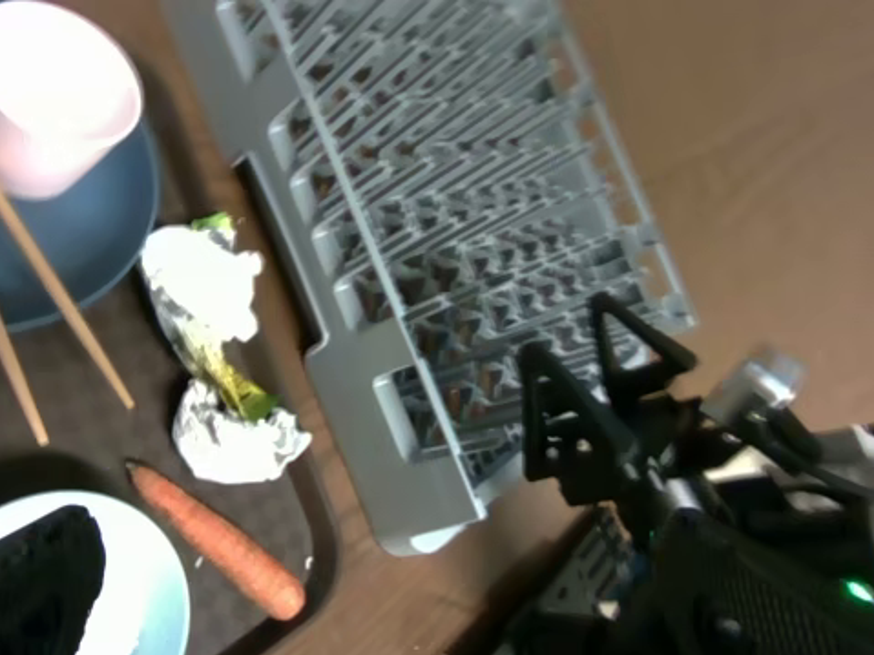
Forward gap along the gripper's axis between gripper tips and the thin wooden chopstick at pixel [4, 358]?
About 17.0 centimetres along the axis.
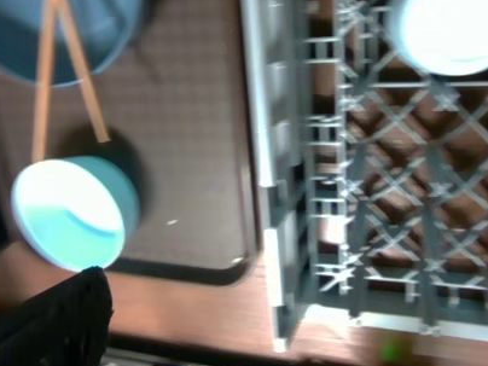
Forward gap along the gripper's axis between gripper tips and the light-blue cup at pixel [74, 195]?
About 28.9 centimetres along the axis.
